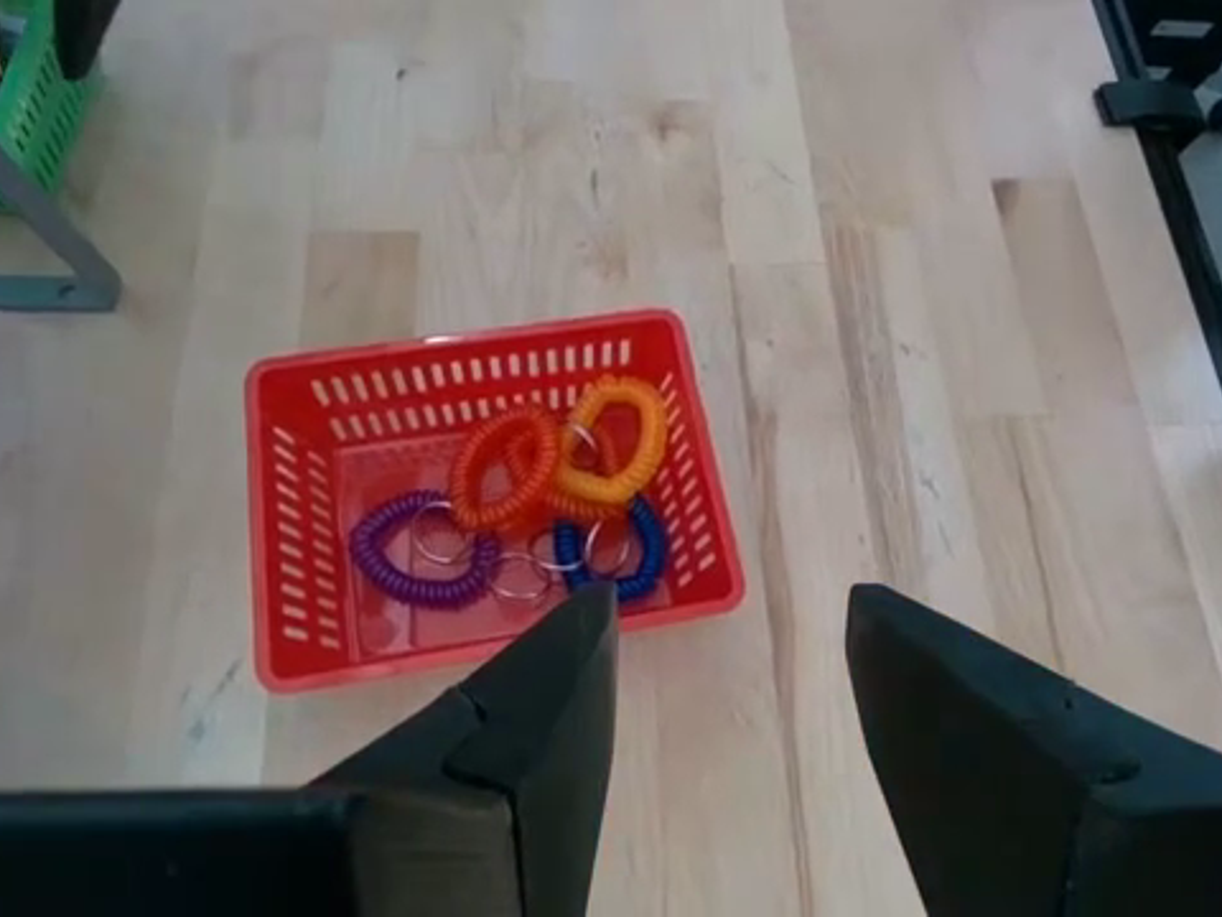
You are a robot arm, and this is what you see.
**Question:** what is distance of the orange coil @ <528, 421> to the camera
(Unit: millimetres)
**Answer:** roughly 322 millimetres

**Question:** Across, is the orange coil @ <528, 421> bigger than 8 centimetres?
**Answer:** no

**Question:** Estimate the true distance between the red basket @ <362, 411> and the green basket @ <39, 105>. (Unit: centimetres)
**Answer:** roughly 18.7 centimetres

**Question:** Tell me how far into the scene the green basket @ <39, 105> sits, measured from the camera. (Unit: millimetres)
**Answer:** roughly 329 millimetres

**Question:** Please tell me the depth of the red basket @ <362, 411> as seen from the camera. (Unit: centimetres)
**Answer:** roughly 31.2 centimetres

